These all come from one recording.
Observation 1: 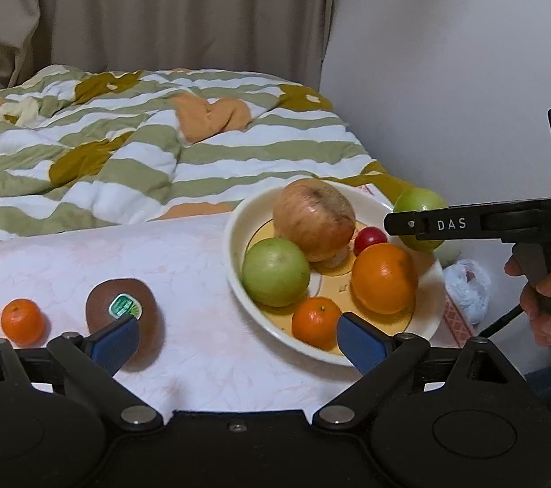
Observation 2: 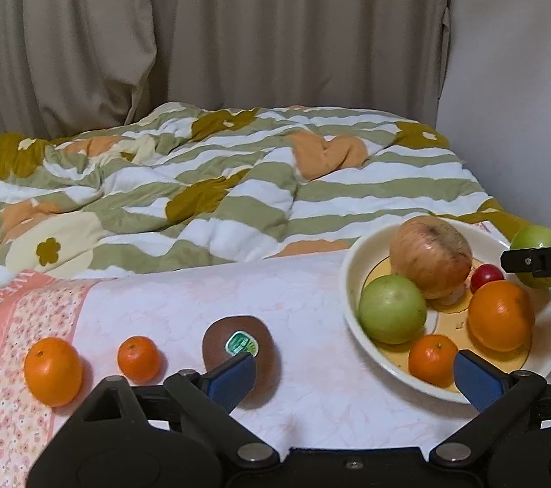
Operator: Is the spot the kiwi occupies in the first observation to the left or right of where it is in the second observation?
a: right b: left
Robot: b
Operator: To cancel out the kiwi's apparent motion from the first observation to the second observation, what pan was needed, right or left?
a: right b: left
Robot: a
